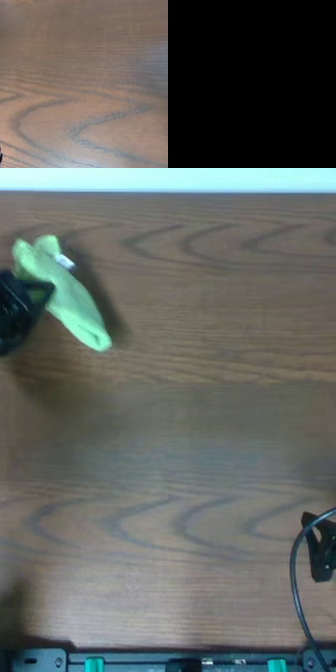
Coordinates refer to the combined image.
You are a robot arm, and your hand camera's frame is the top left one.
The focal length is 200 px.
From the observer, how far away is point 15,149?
0.297 m

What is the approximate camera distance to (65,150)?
268 mm

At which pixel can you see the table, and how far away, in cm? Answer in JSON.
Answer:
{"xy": [98, 60], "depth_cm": 29.2}

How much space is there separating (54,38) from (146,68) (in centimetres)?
15.9

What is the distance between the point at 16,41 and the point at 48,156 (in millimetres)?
207

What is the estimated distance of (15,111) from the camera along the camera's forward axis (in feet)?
1.041

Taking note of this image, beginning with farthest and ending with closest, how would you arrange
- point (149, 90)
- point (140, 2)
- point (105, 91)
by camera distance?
point (140, 2), point (105, 91), point (149, 90)

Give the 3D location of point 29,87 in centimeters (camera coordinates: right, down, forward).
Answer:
(-8.5, 0.6, 32.2)

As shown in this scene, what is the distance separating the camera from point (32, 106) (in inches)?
12.15

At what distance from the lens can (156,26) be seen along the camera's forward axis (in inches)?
10.82

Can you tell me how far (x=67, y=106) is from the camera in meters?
0.287

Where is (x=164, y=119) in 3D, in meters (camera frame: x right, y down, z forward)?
(0.095, 0.042, 0.234)

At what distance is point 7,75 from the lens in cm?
34.7

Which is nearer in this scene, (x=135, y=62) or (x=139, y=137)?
(x=139, y=137)

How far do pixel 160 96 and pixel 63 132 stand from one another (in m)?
0.136

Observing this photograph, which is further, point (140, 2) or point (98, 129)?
point (140, 2)

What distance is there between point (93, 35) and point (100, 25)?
19mm

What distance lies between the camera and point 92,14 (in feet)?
1.056
